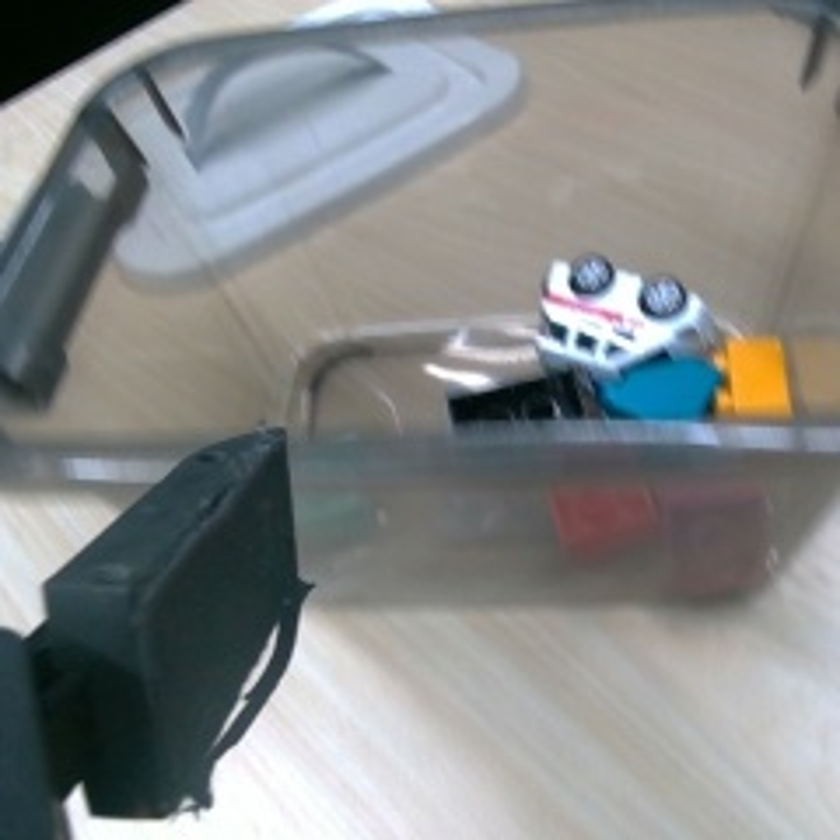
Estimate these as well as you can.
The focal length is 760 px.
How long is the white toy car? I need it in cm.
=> 6.1
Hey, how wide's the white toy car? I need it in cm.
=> 3.6
